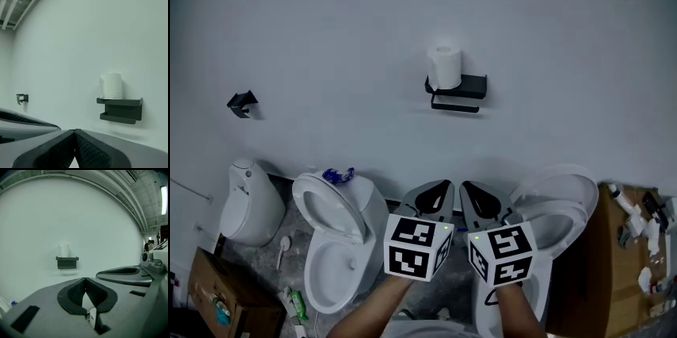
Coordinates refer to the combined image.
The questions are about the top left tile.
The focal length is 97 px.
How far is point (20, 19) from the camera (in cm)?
162.6
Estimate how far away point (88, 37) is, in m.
0.568
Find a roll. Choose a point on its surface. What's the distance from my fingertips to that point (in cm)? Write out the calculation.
Where the fingertips would meet: at (68, 127), depth ~ 10.7 cm
Roll: at (112, 85), depth ~ 36.7 cm
Ahead = object depth - fingertip depth = 36.7 - 10.7 = 26.0 cm
Right of the fingertips ~ 15.4 cm
Down from the fingertips ~ -3.7 cm
Distance = sqrt(ahead**2 + right**2 + down**2) = sqrt(26.0**2 + 15.4**2 + (-3.7)**2) = 30.4 cm
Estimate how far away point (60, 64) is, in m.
0.737
